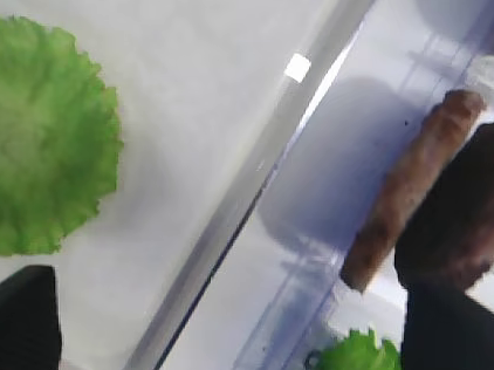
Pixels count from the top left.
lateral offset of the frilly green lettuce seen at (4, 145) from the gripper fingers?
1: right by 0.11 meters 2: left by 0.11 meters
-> 2
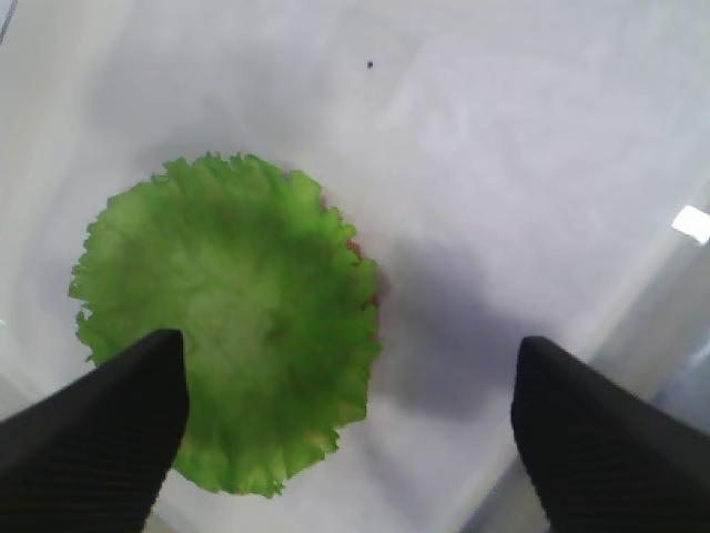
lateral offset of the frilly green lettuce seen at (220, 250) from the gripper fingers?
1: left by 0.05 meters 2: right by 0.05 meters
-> 1
